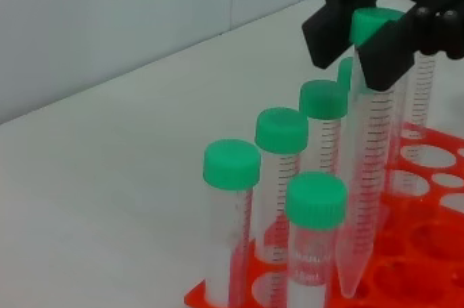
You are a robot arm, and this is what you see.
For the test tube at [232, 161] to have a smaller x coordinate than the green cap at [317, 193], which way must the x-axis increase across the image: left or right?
Right.
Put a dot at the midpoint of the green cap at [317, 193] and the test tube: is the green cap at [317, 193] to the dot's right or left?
Right.
